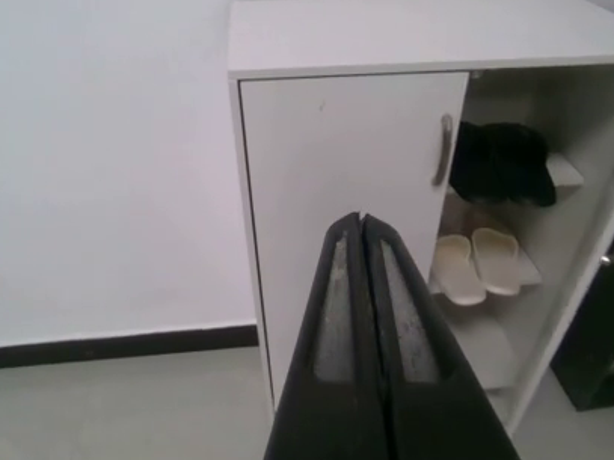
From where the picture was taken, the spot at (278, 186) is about 0.541m away.
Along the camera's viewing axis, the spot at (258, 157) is 0.514m out.
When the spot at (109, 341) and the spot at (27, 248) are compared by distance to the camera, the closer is the spot at (27, 248).
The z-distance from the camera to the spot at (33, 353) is 1.053m.
